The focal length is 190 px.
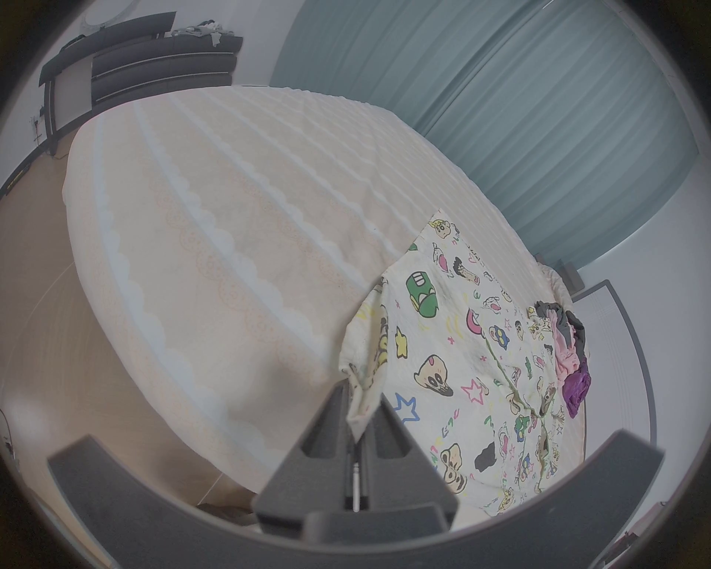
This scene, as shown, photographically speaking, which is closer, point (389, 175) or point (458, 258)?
point (458, 258)

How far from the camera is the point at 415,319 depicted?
165 mm

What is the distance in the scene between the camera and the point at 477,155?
1039 millimetres

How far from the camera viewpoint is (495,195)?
1138 millimetres

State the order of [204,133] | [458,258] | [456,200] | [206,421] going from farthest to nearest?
[456,200] > [458,258] > [204,133] > [206,421]

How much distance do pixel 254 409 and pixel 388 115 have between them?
1298mm

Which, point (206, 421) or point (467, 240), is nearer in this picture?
point (206, 421)

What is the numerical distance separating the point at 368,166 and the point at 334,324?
0.31m

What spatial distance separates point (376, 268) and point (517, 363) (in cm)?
30.4

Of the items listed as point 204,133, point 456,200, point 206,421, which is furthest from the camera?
point 456,200

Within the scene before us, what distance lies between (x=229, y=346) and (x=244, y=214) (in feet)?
0.37

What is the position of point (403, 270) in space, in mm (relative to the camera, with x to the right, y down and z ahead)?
(49, -15, 191)

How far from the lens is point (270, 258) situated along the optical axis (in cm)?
14.7

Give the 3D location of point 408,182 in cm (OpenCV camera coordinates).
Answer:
(11.7, -22.2, 38.1)

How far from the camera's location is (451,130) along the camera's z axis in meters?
1.02

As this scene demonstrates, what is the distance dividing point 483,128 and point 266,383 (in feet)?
5.41

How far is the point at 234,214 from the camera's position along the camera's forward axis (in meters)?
0.15

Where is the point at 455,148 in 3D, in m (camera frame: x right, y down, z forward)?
(0.706, -0.959, 1.084)

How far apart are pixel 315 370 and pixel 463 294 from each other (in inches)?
9.51

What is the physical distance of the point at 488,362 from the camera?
18.6 cm

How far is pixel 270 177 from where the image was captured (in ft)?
0.63

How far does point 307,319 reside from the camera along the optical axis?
13.8 centimetres

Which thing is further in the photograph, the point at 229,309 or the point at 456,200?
the point at 456,200
